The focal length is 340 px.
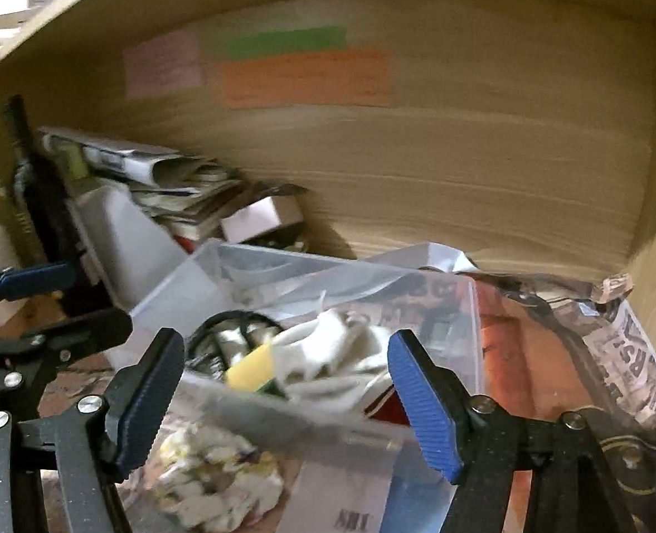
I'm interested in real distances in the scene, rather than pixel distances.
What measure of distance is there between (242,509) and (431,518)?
0.121 m

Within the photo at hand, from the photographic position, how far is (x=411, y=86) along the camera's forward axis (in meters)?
0.315

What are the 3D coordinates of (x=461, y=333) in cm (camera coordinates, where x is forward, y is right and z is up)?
(27.1, 11.3, -5.6)

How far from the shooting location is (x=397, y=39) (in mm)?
290

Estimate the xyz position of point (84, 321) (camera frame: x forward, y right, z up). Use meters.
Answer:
(0.119, -0.102, -0.025)

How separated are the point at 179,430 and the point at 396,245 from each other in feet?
1.026

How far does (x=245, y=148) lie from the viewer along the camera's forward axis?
0.411 meters

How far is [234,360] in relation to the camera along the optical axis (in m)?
0.255

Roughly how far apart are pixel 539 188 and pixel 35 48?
0.574m

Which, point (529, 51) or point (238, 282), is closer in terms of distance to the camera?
point (529, 51)

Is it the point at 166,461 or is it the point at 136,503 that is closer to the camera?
the point at 136,503

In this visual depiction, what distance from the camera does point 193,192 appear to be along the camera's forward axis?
13.92 inches

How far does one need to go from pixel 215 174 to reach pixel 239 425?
0.296m

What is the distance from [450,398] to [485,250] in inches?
13.37

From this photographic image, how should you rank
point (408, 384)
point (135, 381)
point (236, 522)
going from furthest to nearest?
1. point (236, 522)
2. point (408, 384)
3. point (135, 381)

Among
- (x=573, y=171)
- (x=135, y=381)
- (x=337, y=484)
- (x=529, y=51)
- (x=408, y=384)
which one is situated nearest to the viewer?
(x=135, y=381)

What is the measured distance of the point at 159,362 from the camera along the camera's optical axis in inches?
3.53

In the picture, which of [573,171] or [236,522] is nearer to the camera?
[236,522]

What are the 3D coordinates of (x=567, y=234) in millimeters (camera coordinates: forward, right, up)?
(332, 284, 33)

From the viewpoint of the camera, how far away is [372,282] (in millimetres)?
319

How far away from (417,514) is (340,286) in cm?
22.2

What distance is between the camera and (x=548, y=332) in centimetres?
31.4

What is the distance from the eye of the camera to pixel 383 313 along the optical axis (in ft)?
1.153
